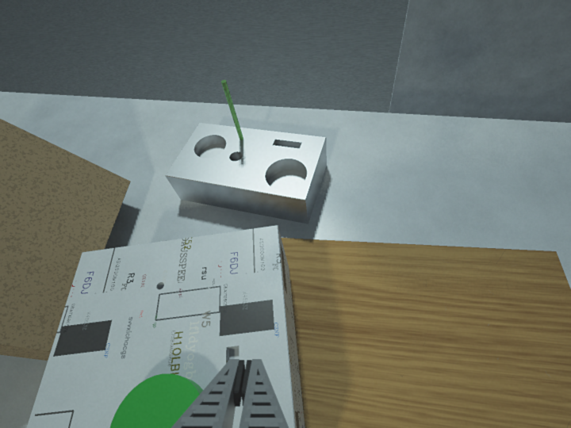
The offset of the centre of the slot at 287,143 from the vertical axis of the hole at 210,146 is 8.5 centimeters.
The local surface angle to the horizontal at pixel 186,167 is 0°.
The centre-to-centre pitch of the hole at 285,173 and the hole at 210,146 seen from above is 9.7 centimeters.
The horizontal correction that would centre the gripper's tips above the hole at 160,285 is 10.3 centimeters.
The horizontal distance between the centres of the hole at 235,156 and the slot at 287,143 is 5.6 centimeters.
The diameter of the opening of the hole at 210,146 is 3.6 centimeters.
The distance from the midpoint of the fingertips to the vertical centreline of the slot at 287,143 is 22.9 centimeters.
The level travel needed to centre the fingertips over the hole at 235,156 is 22.3 centimeters.
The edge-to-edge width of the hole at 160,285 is 0.6 centimeters.
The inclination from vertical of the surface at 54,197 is 38°.
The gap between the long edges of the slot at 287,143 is 1.0 centimeters.
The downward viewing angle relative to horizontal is 55°.
